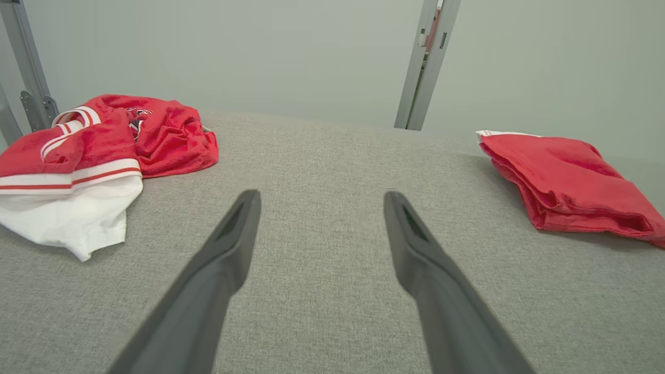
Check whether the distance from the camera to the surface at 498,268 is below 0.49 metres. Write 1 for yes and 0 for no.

1

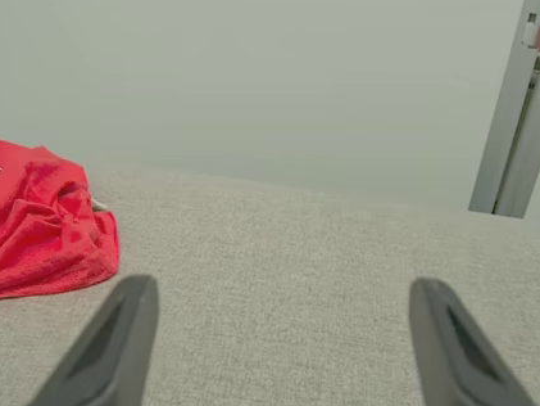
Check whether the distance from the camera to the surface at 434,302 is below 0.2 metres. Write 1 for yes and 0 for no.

1

